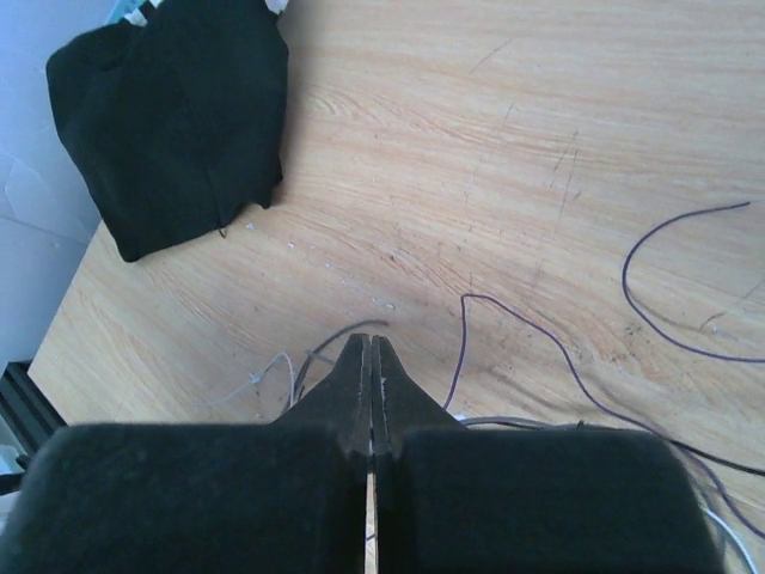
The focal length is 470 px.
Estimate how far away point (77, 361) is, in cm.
59.8
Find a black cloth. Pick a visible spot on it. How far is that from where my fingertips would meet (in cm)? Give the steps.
Where the fingertips would meet: at (367, 346), depth ≈ 14.9 cm
Black cloth: at (169, 107), depth ≈ 48.9 cm
Forward = object depth - fingertip depth = 48.9 - 14.9 = 34.0 cm
Right of the fingertips ≈ -22.1 cm
Down from the fingertips ≈ -21.0 cm
Distance = √(forward² + right² + down²) = √(34.0² + (-22.1)² + (-21.0)²) = 45.7 cm
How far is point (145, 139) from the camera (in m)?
0.50
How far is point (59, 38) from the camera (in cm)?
60.5
